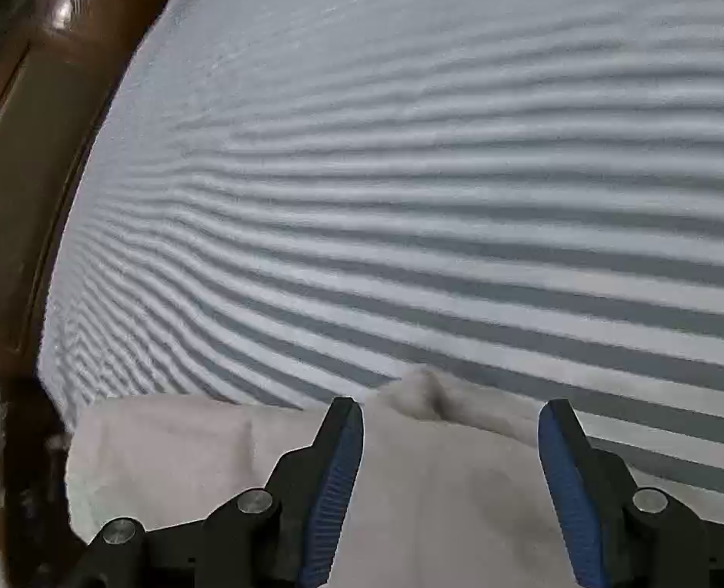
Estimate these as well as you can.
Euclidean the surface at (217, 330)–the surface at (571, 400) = 19.9 cm.
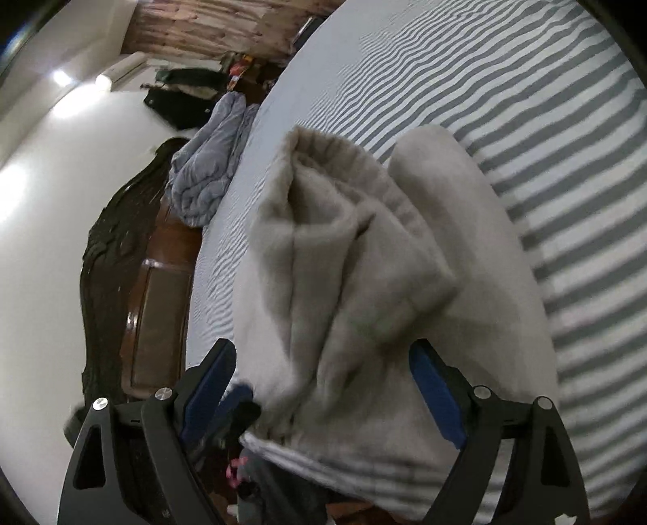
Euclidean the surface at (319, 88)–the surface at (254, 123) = 82.4 cm.
